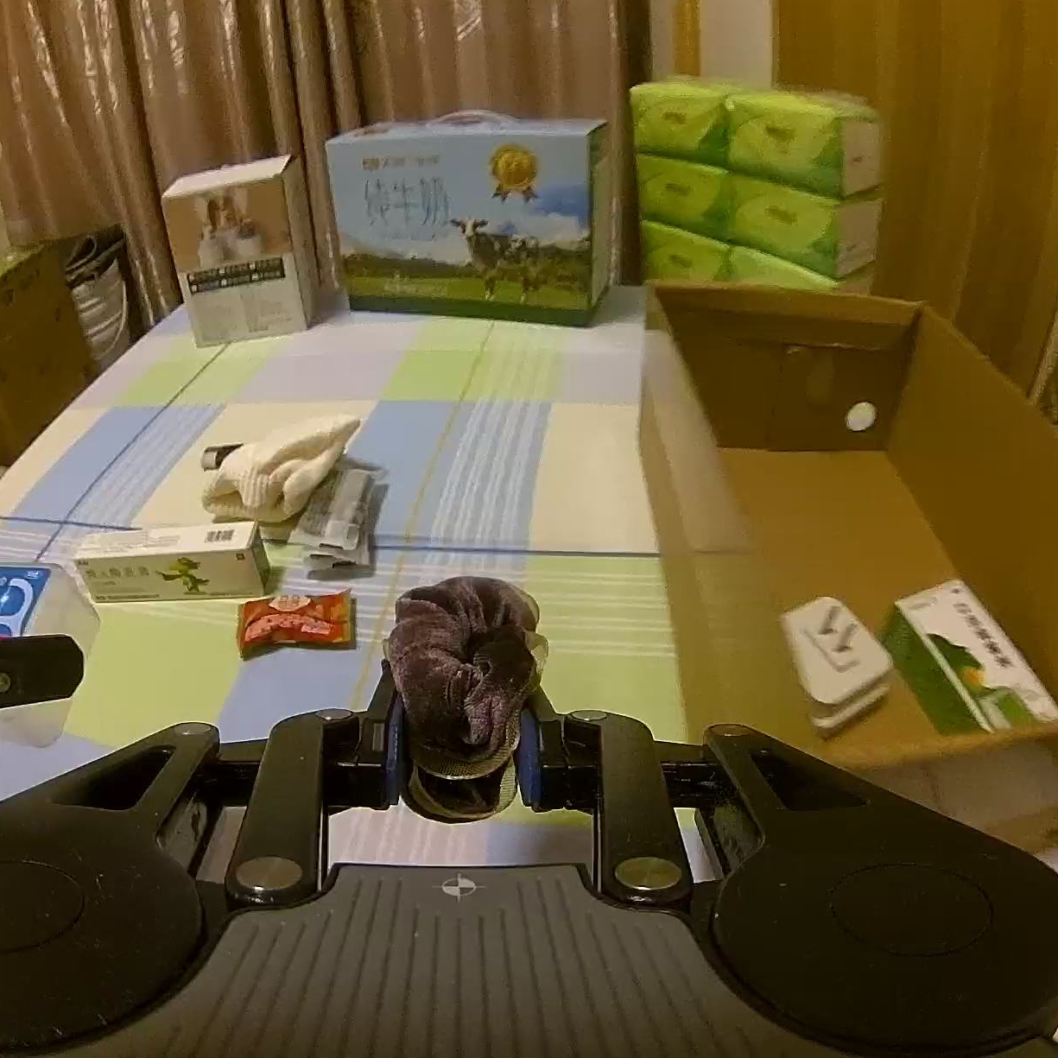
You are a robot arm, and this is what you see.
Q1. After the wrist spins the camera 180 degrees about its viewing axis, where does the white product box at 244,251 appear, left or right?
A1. Right.

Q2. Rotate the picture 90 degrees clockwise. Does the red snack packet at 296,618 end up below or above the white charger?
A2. Above.

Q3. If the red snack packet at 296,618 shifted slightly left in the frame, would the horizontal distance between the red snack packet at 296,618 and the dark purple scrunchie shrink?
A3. No.

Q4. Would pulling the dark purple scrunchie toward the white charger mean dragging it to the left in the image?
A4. No.

